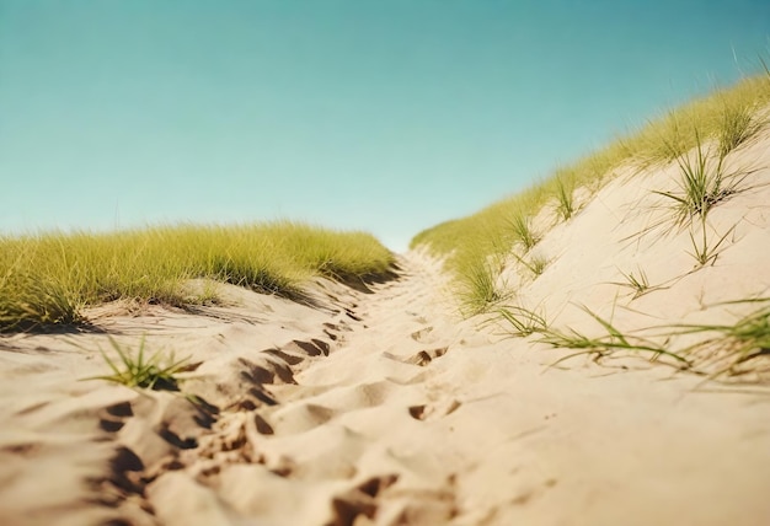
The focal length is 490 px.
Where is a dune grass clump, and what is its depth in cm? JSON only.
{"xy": [142, 369], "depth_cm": 185.2}
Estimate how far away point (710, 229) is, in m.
2.332
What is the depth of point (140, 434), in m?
1.553
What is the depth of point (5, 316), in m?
2.384
